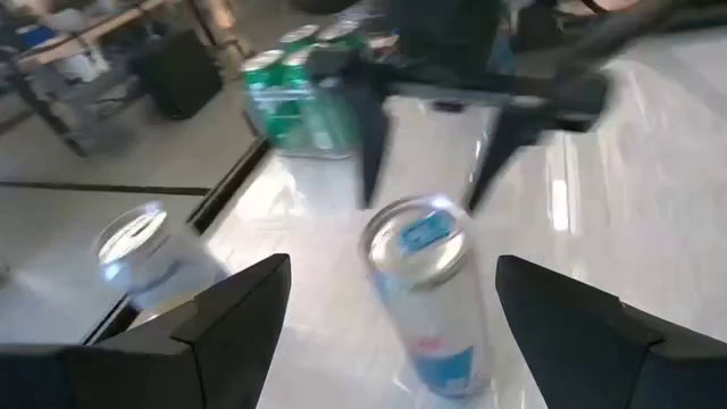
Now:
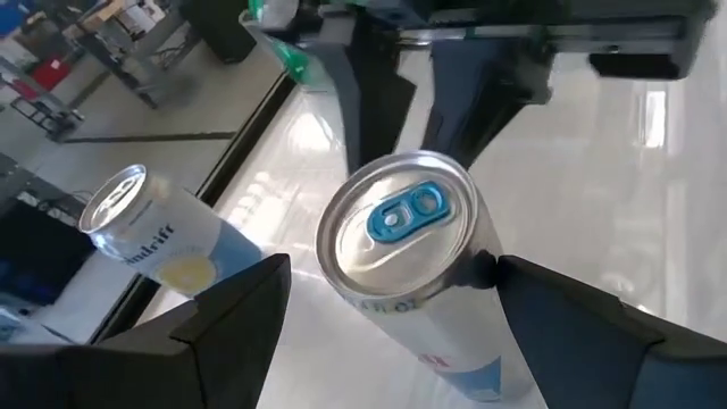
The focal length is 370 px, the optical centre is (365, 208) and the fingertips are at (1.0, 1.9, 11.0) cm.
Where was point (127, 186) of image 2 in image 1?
[144, 222]
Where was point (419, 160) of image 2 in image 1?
[428, 200]
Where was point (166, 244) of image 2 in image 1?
[174, 277]
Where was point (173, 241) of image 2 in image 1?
[180, 275]
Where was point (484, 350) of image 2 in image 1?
[462, 338]
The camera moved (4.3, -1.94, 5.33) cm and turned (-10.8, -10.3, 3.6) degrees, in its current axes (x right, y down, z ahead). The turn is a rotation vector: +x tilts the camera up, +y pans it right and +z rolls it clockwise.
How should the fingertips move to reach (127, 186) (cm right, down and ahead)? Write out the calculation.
Same point in image 1: (144, 222)
Lens distortion: small
Corrected for the turn = (144, 222) rotated by (10.8, 10.3, -3.6) degrees = (224, 164)
Parallax in x = 224 − 127 = 97 px
Pixels from centre = 224 − 365 = -141 px
Depth = (focal length × move right − pixels from centre × move ahead) / parallax = (370 × 4.3 − (-141) × 5.33) / 97 = (1591 − (-751.53)) / 97 = 2342.53 / 97 = 24.1 cm
Right of the camera ≈ -15.7 cm
Down from the camera ≈ -1.4 cm
From the fingertips = (right, down, depth) − fingertips = (-15.7, -1.4, 24.1) − (1.0, 1.9, 11.0) = (-16.7, -3.3, 13.1) cm
Would closing now pinch that exact spot? no
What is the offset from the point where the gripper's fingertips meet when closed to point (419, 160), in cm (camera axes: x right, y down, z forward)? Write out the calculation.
Same point in image 1: (428, 200)
Lens distortion: small
Corrected for the turn = (428, 200) rotated by (10.8, 10.3, -3.6) degrees = (499, 120)
Parallax in x = 499 − 419 = 80 px
Pixels from centre = 499 − 365 = 134 px
Depth = (focal length × move right − pixels from centre × move ahead) / parallax = (370 × 4.3 − 134 × 5.33) / 80 = (1591 − 714.22) / 80 = 876.78 / 80 = 11.0 cm
Right of the camera = (x − centre x) × depth / focal length = (419 − 365) × 11.0 / 370 = 1.6 cm
Down from the camera = (y − centre y) × depth / focal length = (160 − 208) × 11.0 / 370 = -1.4 cm
From the fingertips = (right, down, depth) − fingertips = (1.6, -1.4, 11.0) − (1.0, 1.9, 11.0) = (0.6, -3.3, 0.0) cm
Would closing now pinch that exact spot? no
